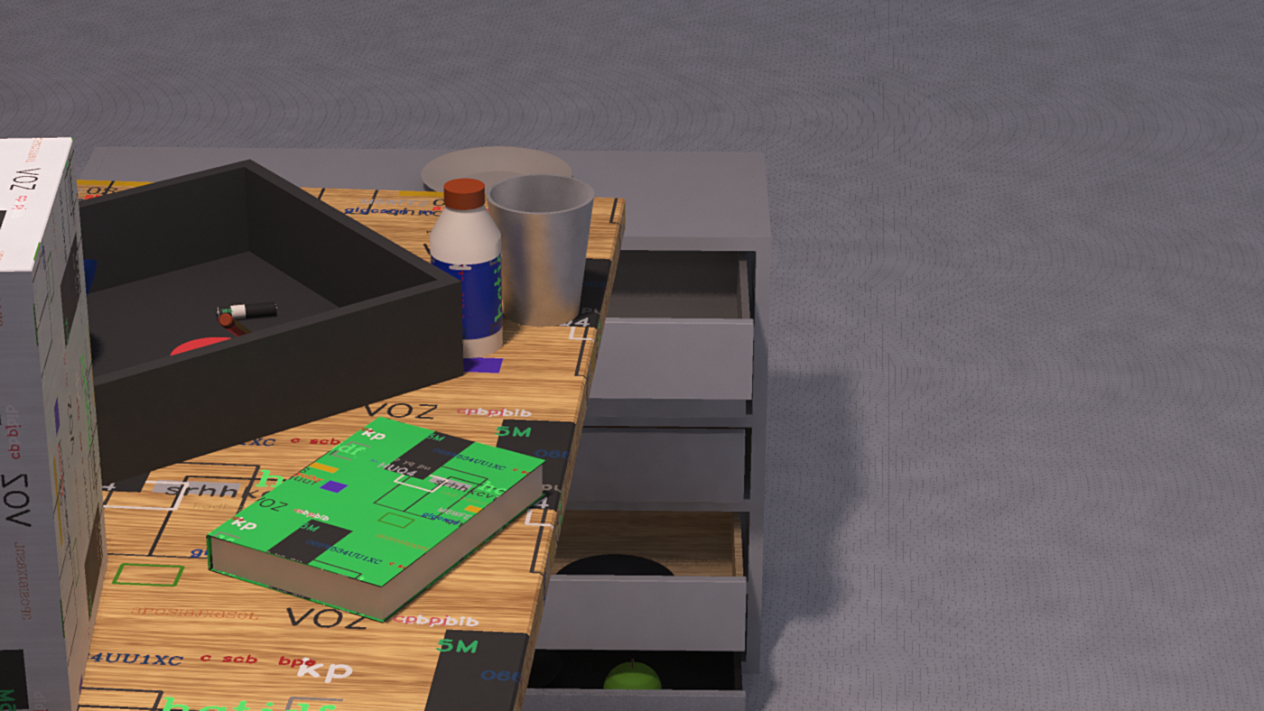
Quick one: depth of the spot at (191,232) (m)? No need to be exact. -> 2.3 meters
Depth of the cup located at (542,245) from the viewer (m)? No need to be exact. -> 2.1 meters
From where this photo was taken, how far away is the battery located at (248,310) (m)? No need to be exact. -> 2.2 meters
